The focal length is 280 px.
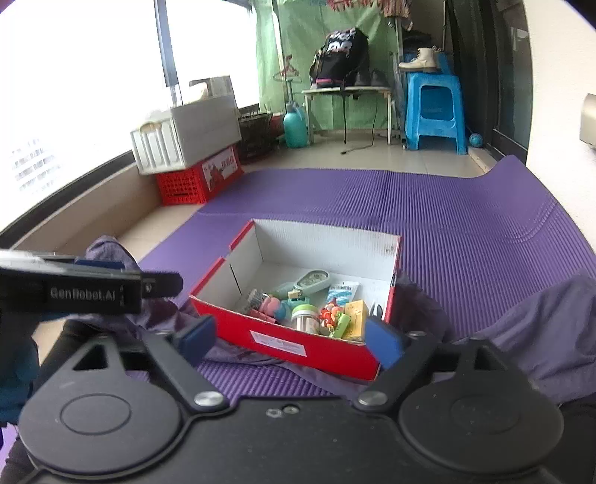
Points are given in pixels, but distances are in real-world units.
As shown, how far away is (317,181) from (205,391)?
98.7 cm

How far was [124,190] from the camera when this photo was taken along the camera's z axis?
903 mm

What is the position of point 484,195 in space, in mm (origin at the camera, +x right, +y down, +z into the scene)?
(647, -197, 765)

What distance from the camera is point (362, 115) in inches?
60.70

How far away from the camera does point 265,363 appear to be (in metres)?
0.396

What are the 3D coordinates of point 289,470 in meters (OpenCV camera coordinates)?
(-0.001, 0.037, 0.037)

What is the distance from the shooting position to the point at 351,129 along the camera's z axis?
1623 millimetres

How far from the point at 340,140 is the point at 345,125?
195 mm

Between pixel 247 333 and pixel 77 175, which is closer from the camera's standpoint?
pixel 247 333

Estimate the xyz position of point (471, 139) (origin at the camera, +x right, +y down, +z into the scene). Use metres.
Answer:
(0.929, -0.592, 1.141)

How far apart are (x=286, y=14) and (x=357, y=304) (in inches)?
73.68

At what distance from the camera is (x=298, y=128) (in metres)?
1.459

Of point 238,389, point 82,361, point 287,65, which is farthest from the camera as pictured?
point 287,65

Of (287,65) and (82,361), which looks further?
(287,65)

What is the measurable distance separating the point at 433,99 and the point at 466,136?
0.274 m

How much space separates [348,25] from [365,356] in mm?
1839

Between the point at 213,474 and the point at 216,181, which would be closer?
the point at 213,474

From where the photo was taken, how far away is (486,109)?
1.013 meters

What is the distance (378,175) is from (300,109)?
73.8cm

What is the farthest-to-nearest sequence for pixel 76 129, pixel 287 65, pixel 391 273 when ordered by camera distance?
pixel 287 65
pixel 76 129
pixel 391 273

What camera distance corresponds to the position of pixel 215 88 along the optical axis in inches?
56.43

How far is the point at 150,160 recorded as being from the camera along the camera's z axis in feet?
2.993

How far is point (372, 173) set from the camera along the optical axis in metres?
0.996
